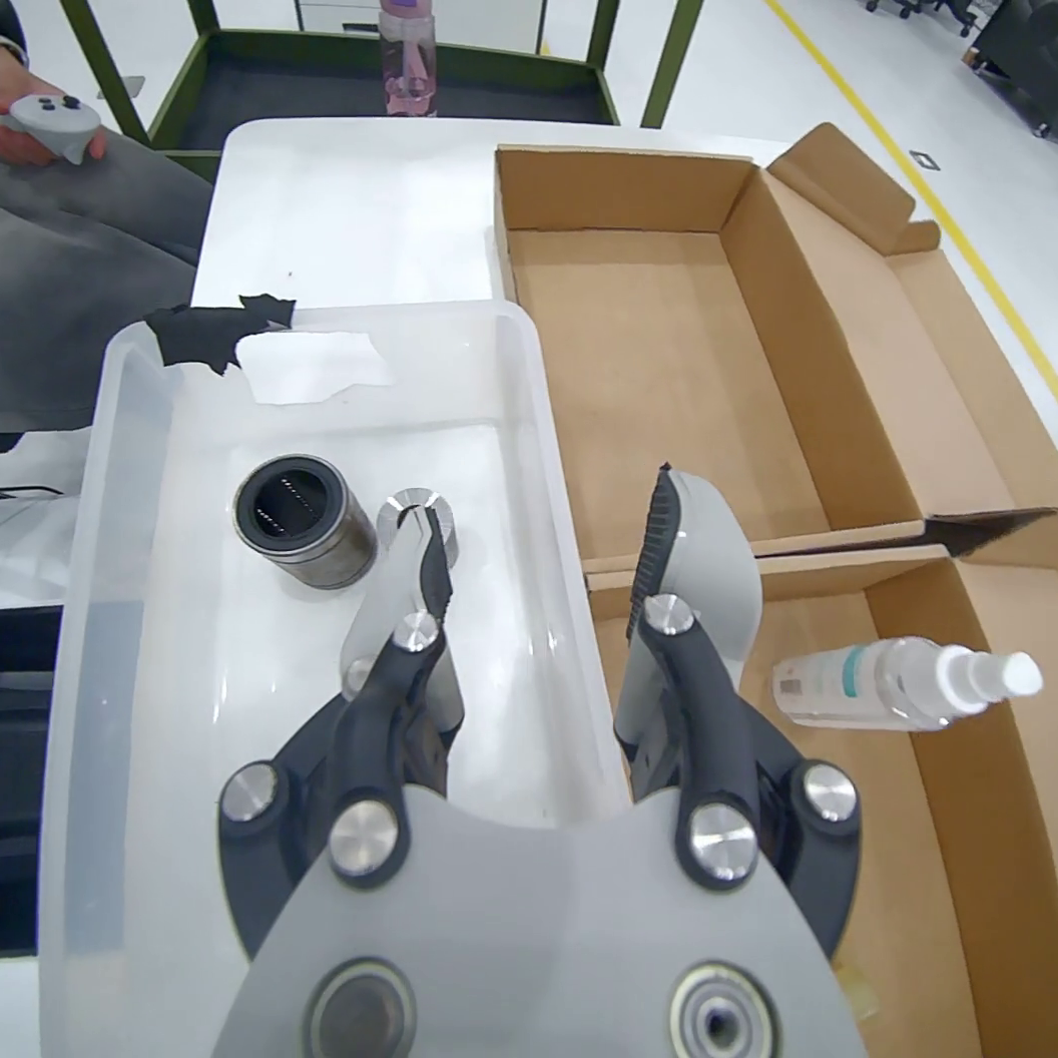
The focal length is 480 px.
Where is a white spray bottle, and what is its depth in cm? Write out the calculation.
Location: (902, 682)
Edge pixels: (907, 636), (907, 731)
Size in the image = 731 - 636 = 95 px
True size ~ 4.1 cm
Depth = focal length * true size / size in the image = 480 * 4.1 / 95 = 20.7 cm
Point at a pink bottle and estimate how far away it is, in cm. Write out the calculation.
Location: (406, 61)
Edge pixels: (382, 58), (436, 58)
Size in the image = 436 - 382 = 54 px
True size ~ 7.5 cm
Depth = focal length * true size / size in the image = 480 * 7.5 / 54 = 66.7 cm
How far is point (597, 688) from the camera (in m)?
0.185
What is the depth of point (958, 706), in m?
0.177
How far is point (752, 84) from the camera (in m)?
1.798
